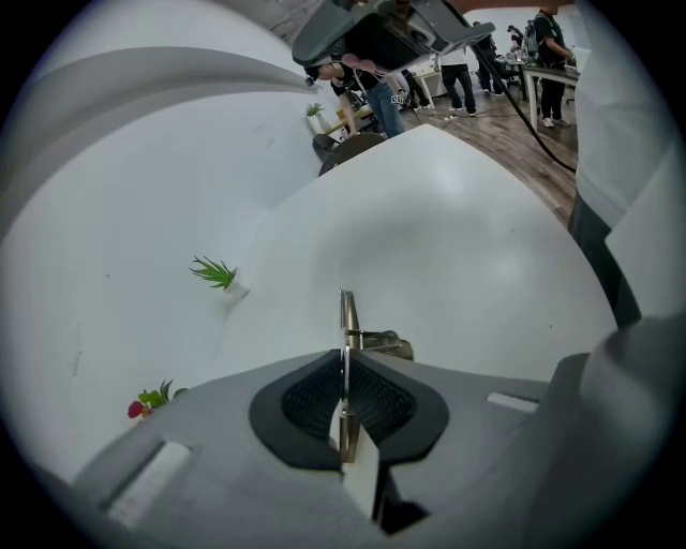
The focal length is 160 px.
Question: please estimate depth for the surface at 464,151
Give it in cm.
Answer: That's 21.0 cm.

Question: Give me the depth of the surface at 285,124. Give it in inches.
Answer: Roughly 34.4 in.

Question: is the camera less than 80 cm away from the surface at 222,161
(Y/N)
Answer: Y

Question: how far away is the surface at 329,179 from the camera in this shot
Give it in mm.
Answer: That's 420 mm.

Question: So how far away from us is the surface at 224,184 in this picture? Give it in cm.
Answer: Somewhere near 42.1 cm.

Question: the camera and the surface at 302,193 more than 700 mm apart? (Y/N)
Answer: N

